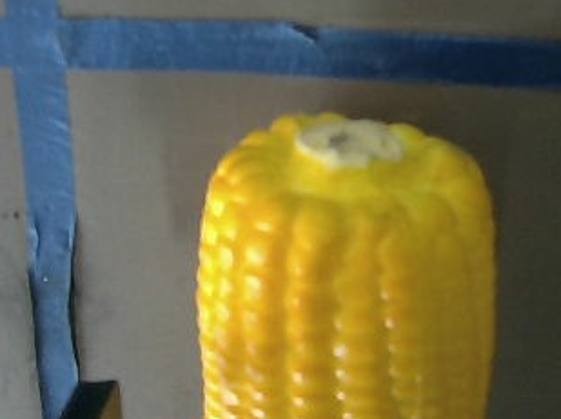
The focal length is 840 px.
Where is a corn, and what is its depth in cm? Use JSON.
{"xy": [347, 272], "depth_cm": 12.6}
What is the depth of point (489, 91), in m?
0.162
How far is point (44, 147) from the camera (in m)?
0.170
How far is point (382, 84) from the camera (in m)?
0.162
